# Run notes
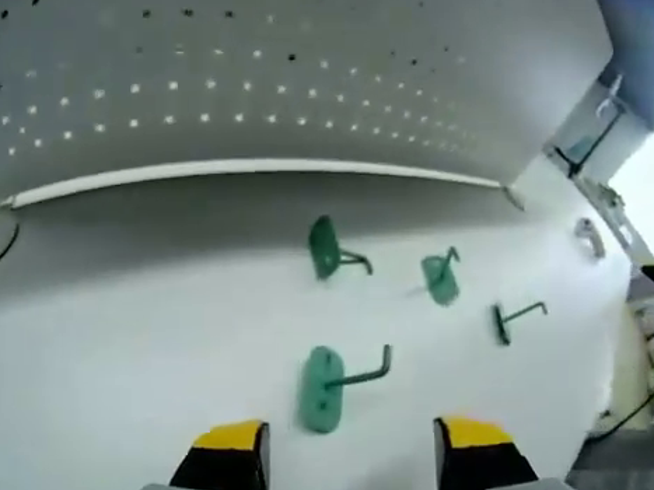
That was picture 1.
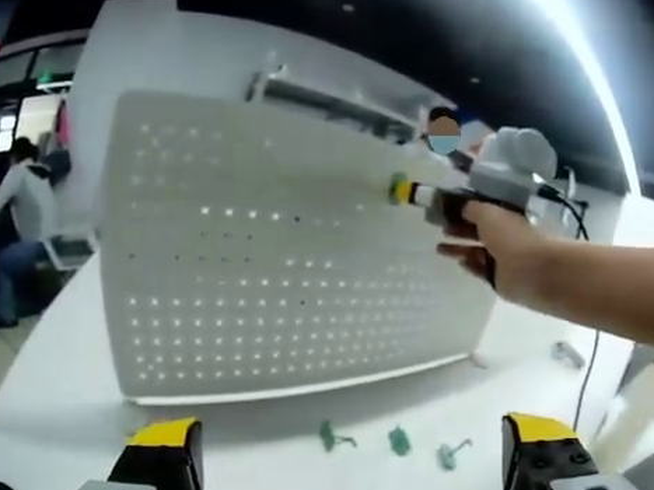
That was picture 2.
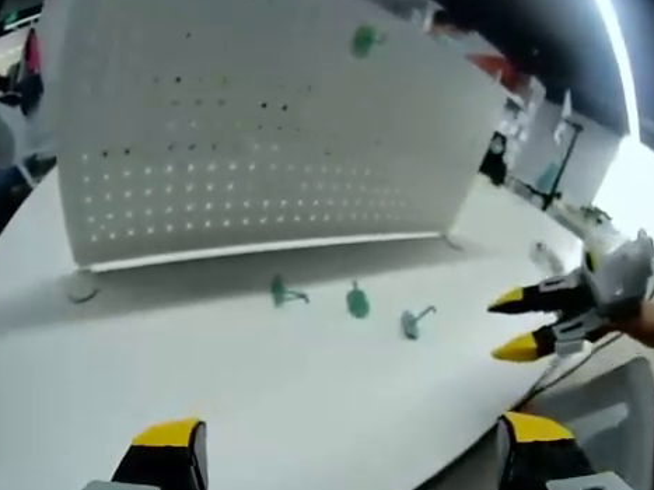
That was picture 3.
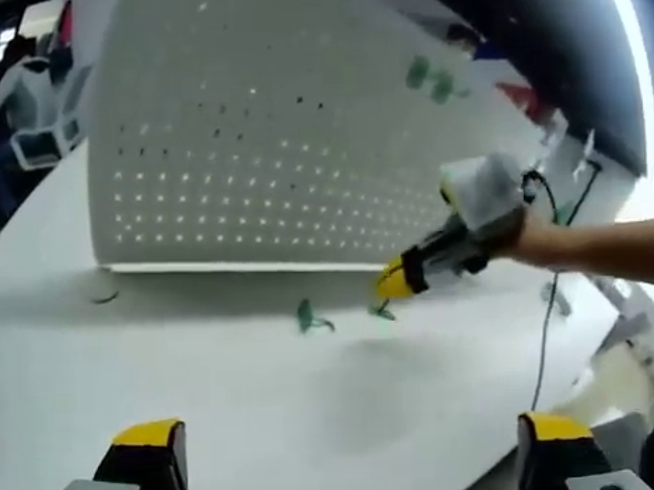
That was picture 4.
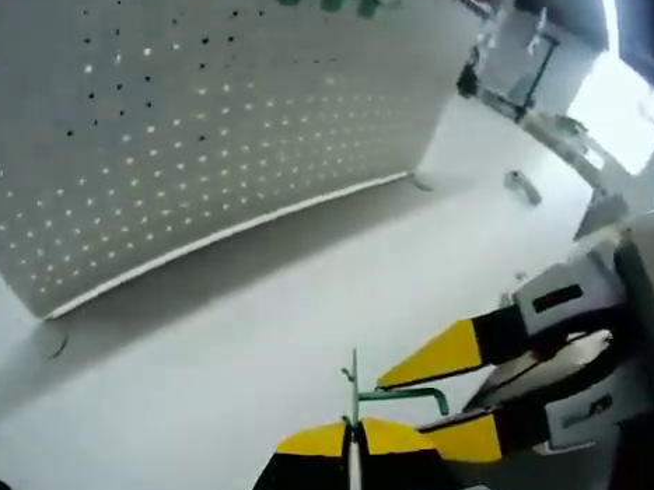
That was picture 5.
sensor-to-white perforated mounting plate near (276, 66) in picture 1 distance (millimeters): 179
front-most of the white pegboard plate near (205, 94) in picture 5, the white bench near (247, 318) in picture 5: white pegboard plate
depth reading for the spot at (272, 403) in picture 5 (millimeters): 256
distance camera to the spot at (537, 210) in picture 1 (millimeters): 498
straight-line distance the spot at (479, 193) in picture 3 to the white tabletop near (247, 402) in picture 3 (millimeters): 1344
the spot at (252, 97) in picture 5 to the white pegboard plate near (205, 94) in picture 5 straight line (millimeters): 53
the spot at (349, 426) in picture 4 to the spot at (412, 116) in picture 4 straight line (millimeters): 374
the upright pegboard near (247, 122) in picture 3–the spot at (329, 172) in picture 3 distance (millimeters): 143
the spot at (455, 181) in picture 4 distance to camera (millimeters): 237
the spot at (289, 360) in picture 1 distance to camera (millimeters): 147
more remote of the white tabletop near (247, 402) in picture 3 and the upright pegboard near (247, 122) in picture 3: upright pegboard
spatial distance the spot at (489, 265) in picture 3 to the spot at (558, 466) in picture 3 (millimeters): 615
